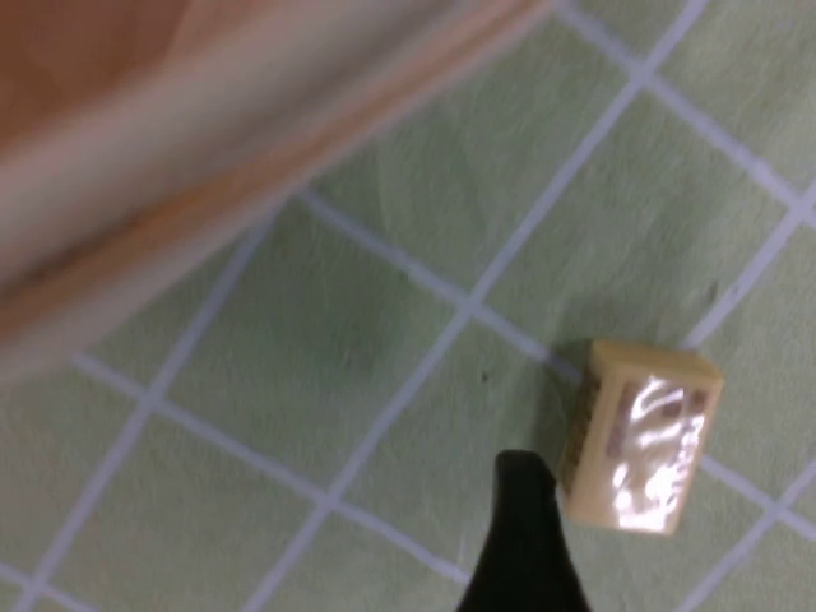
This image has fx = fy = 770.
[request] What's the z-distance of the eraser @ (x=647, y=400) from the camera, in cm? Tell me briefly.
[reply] Relative to the camera, the eraser @ (x=647, y=400) sits at a depth of 14.0 centimeters.
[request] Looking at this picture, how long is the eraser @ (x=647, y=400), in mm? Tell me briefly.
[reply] In real life, the eraser @ (x=647, y=400) is about 35 millimeters long.
